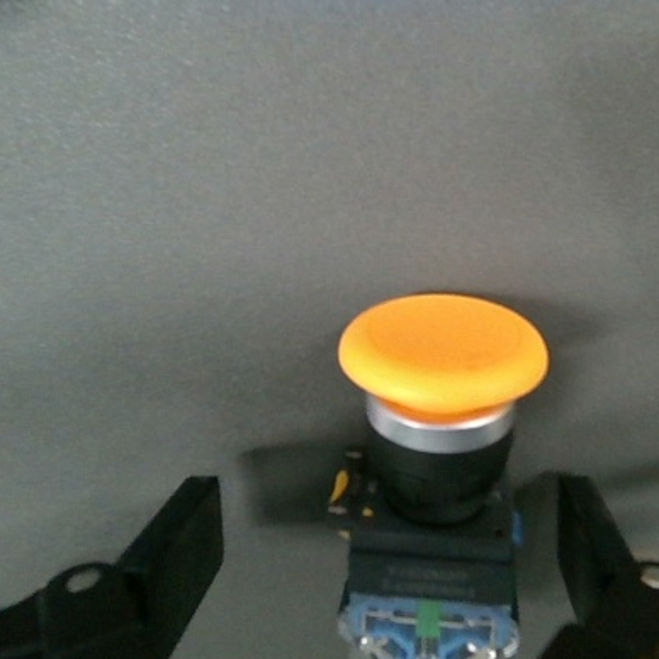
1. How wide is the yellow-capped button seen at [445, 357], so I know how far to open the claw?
Approximately 39 millimeters.
